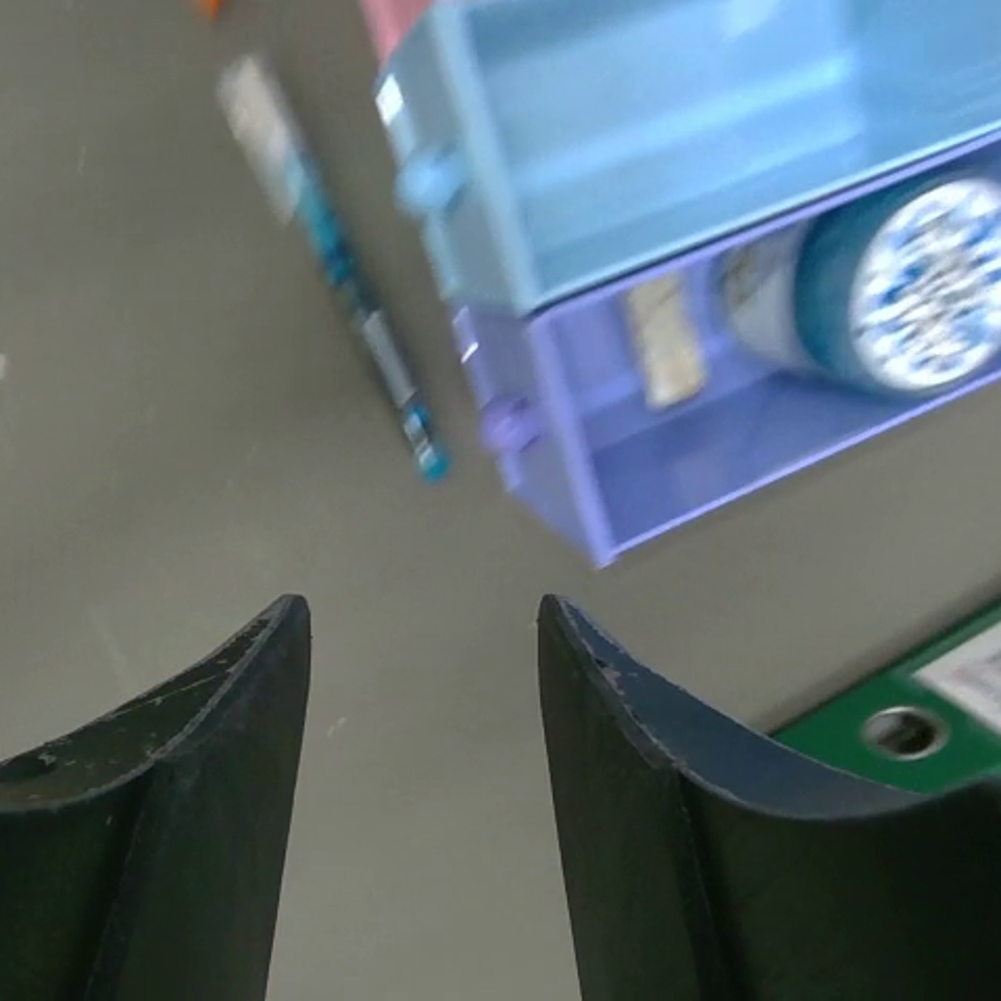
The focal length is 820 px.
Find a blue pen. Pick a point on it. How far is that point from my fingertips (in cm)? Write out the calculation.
Where the fingertips would meet: at (423, 618), depth ~ 14.9 cm
Blue pen: at (257, 109), depth ~ 24.5 cm
Ahead = object depth - fingertip depth = 24.5 - 14.9 = 9.6 cm
Right of the fingertips ~ -5.3 cm
Down from the fingertips ~ -14.0 cm
Total distance = sqrt(ahead**2 + right**2 + down**2) = sqrt(9.6**2 + (-5.3)**2 + (-14.0)**2) = 17.8 cm
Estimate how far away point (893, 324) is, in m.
0.239
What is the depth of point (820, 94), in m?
0.288
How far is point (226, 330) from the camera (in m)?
0.263
